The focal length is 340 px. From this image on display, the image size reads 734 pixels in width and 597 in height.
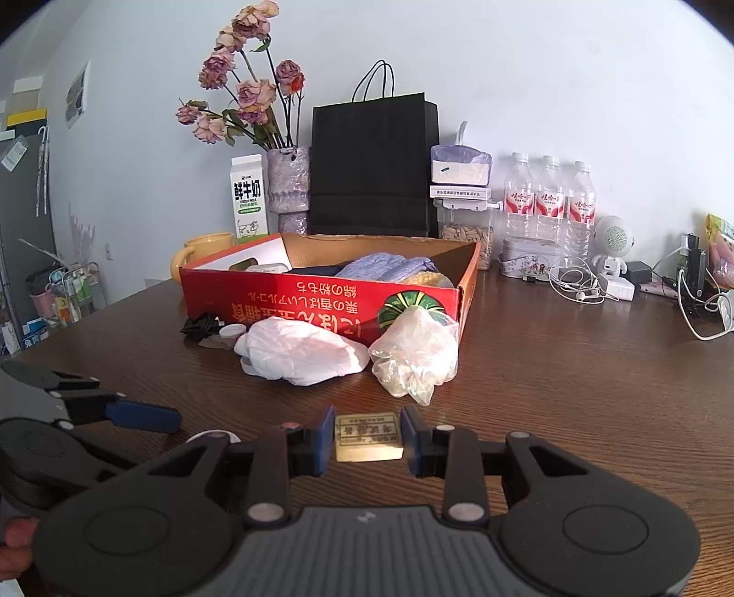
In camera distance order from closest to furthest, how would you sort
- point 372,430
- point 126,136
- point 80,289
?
point 372,430
point 126,136
point 80,289

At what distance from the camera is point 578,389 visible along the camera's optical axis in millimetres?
247

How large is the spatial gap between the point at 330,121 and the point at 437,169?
257 millimetres

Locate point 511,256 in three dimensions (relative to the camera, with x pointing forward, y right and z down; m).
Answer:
(0.532, 0.242, -0.126)

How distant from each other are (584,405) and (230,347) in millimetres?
326

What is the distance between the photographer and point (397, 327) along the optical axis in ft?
0.80

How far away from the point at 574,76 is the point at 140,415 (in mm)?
831

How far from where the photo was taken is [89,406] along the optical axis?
14.4 centimetres

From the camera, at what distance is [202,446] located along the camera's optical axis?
79 millimetres

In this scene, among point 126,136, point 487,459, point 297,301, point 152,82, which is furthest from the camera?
point 126,136

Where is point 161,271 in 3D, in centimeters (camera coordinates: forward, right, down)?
(116.7, -82.0, -23.9)

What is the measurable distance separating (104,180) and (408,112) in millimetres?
1520

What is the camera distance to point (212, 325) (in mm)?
344

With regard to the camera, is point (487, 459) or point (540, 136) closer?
point (487, 459)

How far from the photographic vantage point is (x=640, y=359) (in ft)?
0.92

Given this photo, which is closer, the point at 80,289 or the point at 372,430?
the point at 372,430

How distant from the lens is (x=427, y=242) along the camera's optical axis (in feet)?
1.54

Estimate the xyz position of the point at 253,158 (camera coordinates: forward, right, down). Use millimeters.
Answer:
(661, -254, -384)

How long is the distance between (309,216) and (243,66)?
521mm

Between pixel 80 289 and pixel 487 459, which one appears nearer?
pixel 487 459

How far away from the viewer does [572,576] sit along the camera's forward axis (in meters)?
0.04

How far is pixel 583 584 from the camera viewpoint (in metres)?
0.03

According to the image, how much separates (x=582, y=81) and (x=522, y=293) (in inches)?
18.99
